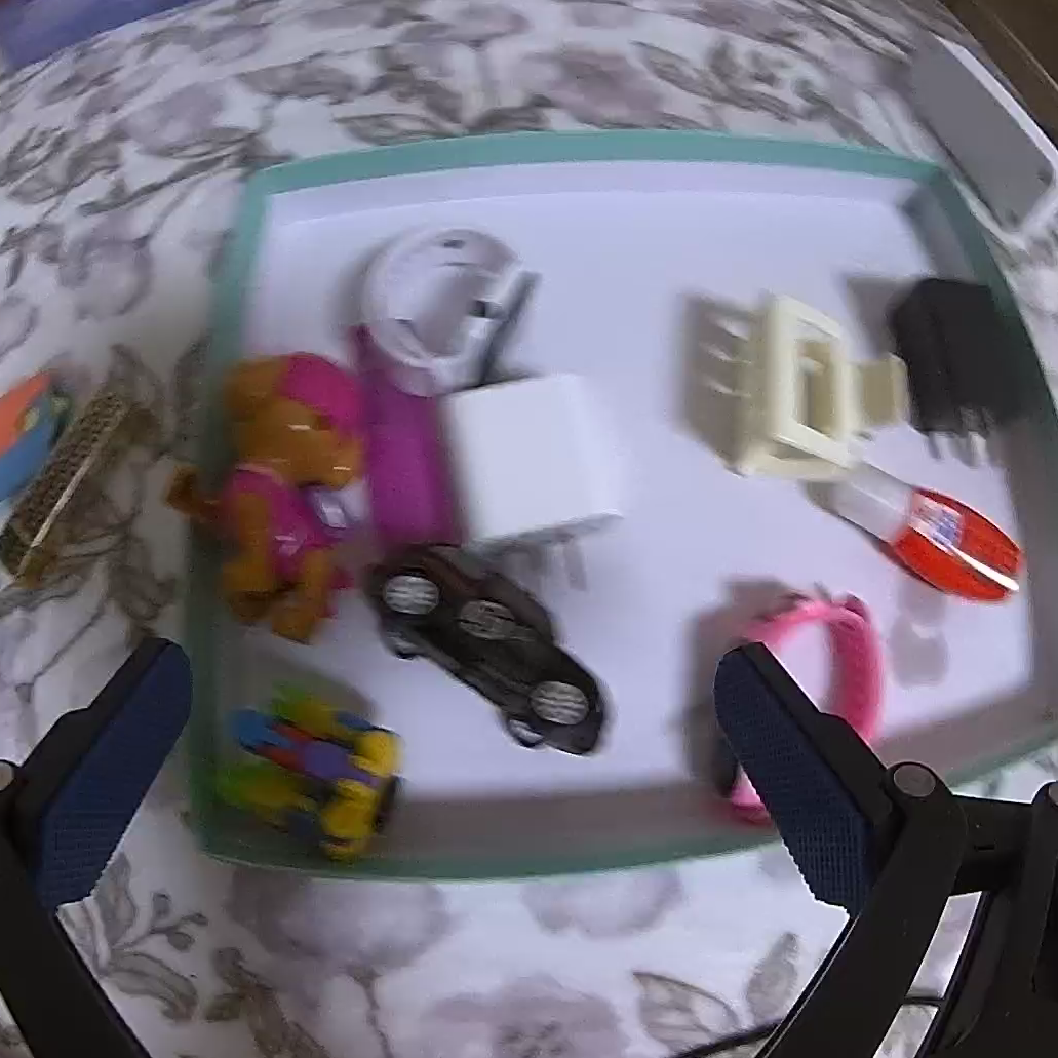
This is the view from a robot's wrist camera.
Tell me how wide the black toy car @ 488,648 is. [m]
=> Around 0.028 metres, I'd say.
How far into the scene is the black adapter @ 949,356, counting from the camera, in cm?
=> Roughly 16.0 centimetres from the viewpoint.
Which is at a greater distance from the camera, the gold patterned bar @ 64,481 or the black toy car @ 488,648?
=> I think the gold patterned bar.
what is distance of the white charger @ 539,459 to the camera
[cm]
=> Its depth is about 16.5 centimetres.
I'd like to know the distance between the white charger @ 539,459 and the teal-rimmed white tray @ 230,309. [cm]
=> My estimate is 11.6 centimetres.
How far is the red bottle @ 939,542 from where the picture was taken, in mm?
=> I'd say 149 millimetres.
